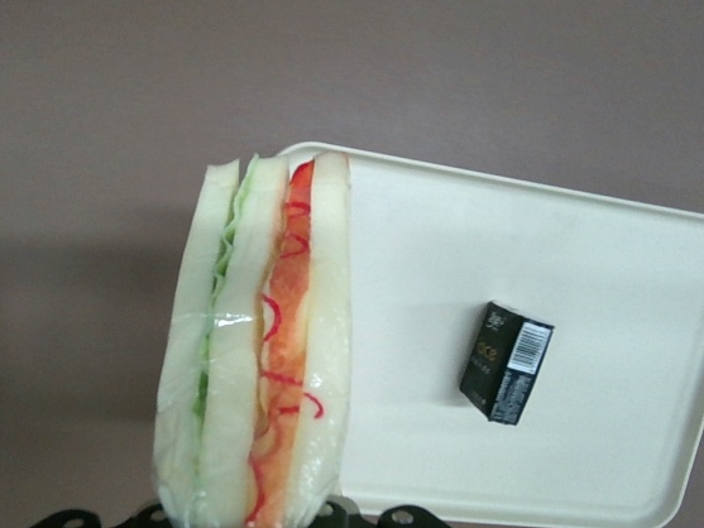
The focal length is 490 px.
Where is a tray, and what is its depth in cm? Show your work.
Pixel: (625, 276)
Endpoints: (479, 522), (508, 180)
Apparent span = √((508 - 479)² + (522 - 180)²) = 343 px
Real span ≈ 27.3 cm
Distance = focal length × real span / apparent span = 490 × 27.3 / 343 = 39.0 cm
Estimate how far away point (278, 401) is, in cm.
12.0
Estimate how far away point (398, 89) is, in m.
0.337
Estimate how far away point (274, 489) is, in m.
0.111
